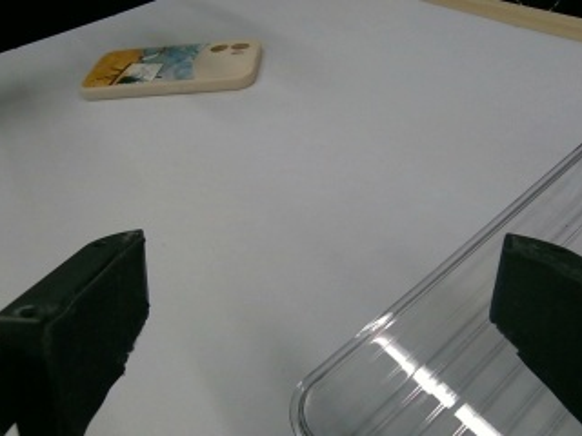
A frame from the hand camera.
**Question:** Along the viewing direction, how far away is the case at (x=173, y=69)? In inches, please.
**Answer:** 14.1 in, roughly.

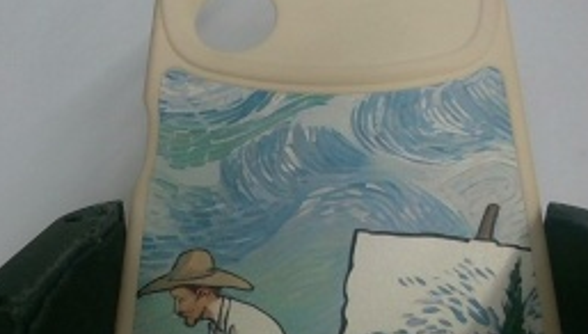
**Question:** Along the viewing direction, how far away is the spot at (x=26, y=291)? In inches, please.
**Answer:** 2.5 in, roughly.

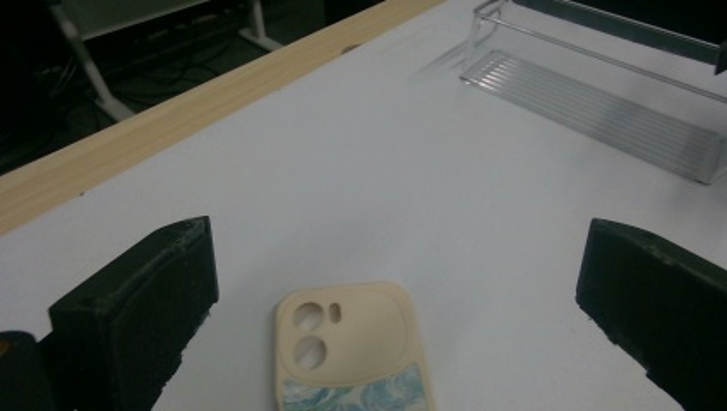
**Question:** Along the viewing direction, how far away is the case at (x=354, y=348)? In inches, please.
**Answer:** 8.4 in, roughly.

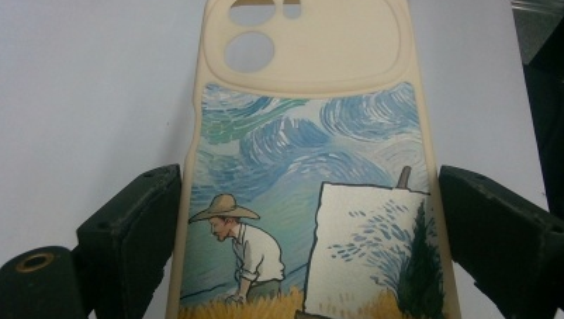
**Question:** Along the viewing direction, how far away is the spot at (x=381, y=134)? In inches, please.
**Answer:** 3.5 in, roughly.

